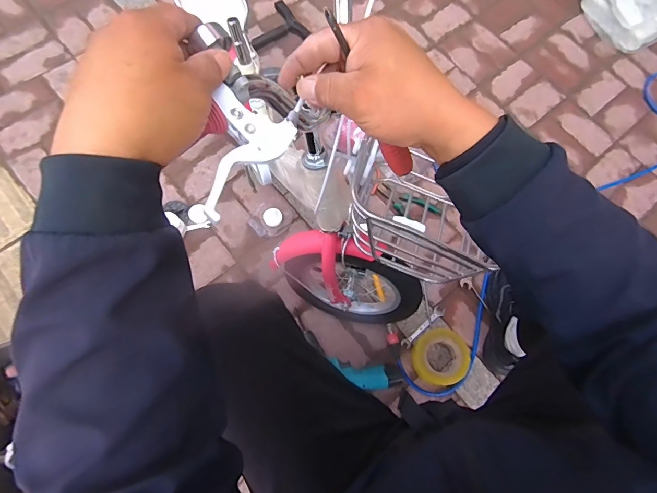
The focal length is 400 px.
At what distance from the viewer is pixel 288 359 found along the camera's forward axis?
0.50m

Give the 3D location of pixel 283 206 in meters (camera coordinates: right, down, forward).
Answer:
(-0.121, -0.106, 1.060)

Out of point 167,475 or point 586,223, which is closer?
point 167,475

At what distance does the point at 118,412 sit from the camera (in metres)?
0.24

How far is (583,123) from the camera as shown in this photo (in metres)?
1.17

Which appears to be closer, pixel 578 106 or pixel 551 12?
pixel 578 106

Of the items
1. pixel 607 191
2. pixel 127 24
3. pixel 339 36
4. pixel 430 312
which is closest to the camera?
pixel 127 24

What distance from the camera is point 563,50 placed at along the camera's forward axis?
1.27 metres

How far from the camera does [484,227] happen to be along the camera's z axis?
0.32 meters

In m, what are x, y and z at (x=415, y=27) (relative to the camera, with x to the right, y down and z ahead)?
(0.285, -0.715, 1.291)

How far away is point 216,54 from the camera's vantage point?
30.1cm

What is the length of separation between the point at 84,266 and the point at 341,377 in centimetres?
42.3

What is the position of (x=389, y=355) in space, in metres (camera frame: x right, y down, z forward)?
(0.146, 0.262, 0.951)

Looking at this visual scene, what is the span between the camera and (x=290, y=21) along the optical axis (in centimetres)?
125.2

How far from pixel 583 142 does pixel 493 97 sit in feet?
0.97

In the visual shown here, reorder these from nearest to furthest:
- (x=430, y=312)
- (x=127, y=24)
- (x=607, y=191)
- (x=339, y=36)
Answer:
(x=127, y=24), (x=339, y=36), (x=430, y=312), (x=607, y=191)

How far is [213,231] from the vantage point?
1037 mm

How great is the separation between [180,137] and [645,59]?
160.0 cm

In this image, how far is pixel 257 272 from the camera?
3.372 feet

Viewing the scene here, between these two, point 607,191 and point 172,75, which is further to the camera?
point 607,191

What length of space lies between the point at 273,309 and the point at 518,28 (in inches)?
51.87

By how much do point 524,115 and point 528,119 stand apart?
2.1 cm

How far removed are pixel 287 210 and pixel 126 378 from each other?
842mm
